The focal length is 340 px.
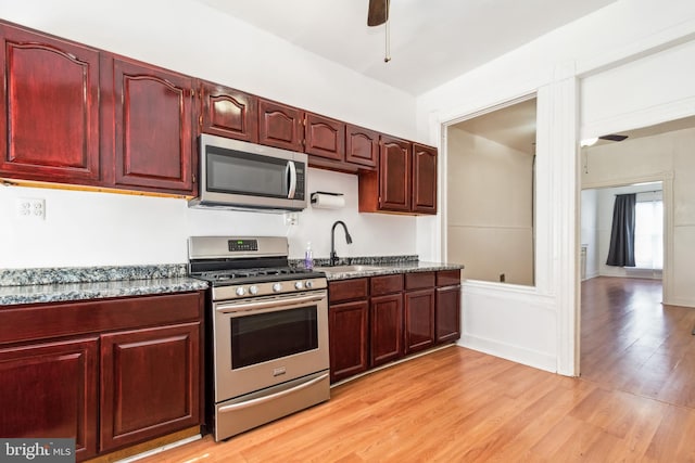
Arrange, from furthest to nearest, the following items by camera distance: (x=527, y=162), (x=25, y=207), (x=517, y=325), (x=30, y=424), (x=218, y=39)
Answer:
(x=527, y=162) → (x=517, y=325) → (x=218, y=39) → (x=25, y=207) → (x=30, y=424)

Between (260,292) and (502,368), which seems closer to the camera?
(260,292)

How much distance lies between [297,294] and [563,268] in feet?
7.28

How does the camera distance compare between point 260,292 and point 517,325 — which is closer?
point 260,292

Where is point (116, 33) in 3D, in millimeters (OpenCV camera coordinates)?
(-1503, -1295, 2225)

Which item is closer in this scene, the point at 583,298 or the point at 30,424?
the point at 30,424

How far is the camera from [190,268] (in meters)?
2.36

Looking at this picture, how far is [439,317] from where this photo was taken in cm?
331

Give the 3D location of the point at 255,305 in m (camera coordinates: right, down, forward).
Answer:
(-0.55, 0.44, 2.04)

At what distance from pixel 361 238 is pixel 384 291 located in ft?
2.67

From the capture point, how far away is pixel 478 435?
6.44 ft

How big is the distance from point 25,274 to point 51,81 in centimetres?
105

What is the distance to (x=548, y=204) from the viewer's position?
295 centimetres

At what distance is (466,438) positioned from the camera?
1.93 metres

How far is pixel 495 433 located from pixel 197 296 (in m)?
1.88

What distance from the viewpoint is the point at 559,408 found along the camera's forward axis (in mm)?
2264

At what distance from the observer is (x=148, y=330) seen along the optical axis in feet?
5.74

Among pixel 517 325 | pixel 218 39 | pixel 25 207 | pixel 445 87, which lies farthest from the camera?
pixel 445 87

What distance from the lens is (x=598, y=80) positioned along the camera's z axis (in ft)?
8.96

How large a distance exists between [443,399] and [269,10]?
10.3ft

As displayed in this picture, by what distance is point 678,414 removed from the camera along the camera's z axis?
85.2 inches

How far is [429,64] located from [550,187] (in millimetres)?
1641

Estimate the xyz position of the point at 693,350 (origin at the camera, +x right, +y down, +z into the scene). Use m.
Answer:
(3.44, 1.19, 3.40)
